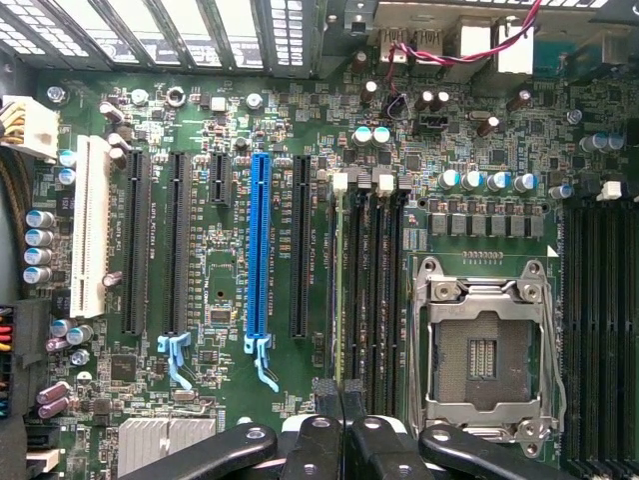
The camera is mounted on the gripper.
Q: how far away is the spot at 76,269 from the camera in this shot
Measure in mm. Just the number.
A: 185
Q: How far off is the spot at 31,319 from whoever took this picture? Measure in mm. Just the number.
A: 181
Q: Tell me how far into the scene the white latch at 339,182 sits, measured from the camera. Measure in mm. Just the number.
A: 187
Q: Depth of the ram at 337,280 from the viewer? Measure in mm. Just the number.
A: 200
